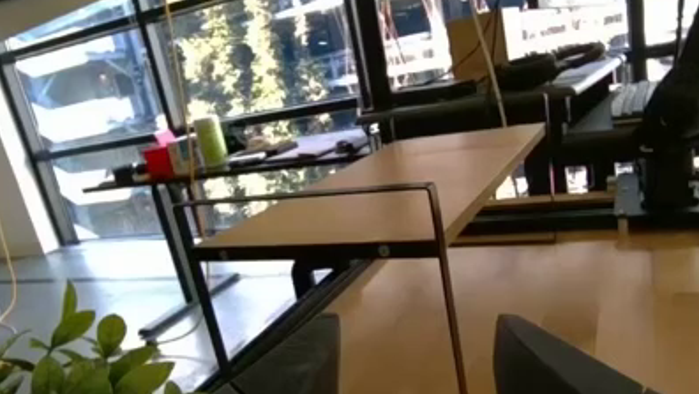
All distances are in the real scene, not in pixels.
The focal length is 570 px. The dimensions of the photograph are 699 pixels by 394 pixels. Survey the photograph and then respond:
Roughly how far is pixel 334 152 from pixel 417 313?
5.041 ft

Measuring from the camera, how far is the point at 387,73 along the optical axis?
1.33 metres

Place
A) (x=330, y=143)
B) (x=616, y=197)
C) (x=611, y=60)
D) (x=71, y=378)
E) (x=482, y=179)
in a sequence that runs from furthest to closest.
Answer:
(x=330, y=143) > (x=611, y=60) > (x=616, y=197) > (x=482, y=179) > (x=71, y=378)

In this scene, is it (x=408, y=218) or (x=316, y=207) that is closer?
(x=408, y=218)

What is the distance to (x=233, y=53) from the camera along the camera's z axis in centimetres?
346.5

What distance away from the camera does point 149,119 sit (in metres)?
3.79

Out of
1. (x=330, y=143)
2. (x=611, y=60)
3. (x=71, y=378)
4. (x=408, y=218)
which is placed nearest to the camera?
(x=71, y=378)

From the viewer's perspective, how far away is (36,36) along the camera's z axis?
3954 millimetres

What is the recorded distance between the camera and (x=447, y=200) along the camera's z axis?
39.2 centimetres

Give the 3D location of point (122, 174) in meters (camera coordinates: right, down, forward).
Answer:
(-1.052, -0.104, 2.700)

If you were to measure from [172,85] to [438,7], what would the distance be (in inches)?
73.85

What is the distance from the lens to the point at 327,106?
3338 millimetres

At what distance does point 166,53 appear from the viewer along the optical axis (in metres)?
3.62

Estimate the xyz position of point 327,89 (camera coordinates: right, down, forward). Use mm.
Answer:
(-122, -605, 3298)

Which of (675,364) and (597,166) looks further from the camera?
(597,166)

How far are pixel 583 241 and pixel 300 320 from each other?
35.4 cm

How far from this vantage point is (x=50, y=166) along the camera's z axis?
4.14m

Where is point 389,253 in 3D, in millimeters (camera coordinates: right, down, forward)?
(25, 35, 355)

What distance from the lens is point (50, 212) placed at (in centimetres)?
425.2

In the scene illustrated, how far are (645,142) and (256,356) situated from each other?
508 mm

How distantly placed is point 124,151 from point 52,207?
86.4 centimetres

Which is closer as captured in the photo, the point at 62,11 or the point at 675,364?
the point at 675,364

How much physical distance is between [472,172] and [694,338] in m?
0.22
